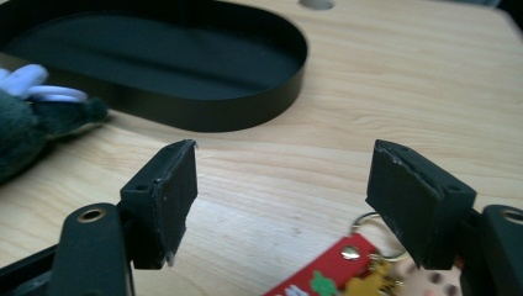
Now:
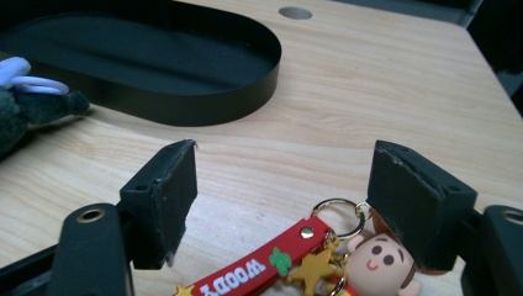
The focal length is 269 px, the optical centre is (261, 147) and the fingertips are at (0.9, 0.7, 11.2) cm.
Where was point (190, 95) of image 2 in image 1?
[214, 100]
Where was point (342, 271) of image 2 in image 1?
out of view
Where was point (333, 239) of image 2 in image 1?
[381, 262]
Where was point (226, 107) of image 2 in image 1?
[250, 111]
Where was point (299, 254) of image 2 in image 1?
[343, 279]
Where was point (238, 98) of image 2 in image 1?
[263, 100]
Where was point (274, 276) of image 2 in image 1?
out of view
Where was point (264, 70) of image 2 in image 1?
[289, 69]
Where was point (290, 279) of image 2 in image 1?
out of view
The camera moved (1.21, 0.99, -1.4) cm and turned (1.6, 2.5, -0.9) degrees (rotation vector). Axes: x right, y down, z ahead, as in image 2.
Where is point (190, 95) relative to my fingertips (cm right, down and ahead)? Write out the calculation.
Match in image 1: (214, 100)
Lens distortion: small
With the camera's turn undone = (214, 100) rotated by (-1.6, -2.5, 0.9) degrees = (203, 107)
Shift in x = 203 − 190 = 13 px
Pixels from centre = 203 − 261 = -58 px
Depth = (focal length × move right − pixels from centre × move ahead) ÷ shift = (269 × 1.21 − (-58) × (-1.4)) ÷ 13 = (325.49 − 81.2) ÷ 13 = 244.29 ÷ 13 = 18.8 cm
Right of the camera = (x − centre x) × depth ÷ focal length = (190 − 261) × 18.8 ÷ 269 = -5.0 cm
Down from the camera = (y − centre y) × depth ÷ focal length = (95 − 147) × 18.8 ÷ 269 = -3.6 cm
From the fingertips = (right, down, depth) − fingertips = (-5.0, -3.6, 18.8) − (0.9, 0.7, 11.2) = (-5.9, -4.3, 7.6) cm
Is that point where the fingertips would close? no
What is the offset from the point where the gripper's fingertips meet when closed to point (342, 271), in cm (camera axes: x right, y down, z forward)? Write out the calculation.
Match in image 1: out of view, so can't triangulate
Depth by eye ≈ 12.1 cm
Right of the camera = (x − centre x) × depth ÷ focal length = (342 − 261) × 12.1 ÷ 269 = 3.6 cm
Down from the camera = (y − centre y) × depth ÷ focal length = (271 − 147) × 12.1 ÷ 269 = 5.6 cm
From the fingertips = (right, down, depth) − fingertips = (3.6, 5.6, 12.1) − (0.9, 0.7, 11.2) = (2.7, 4.9, 0.9) cm
Is that point where the fingertips would close? no
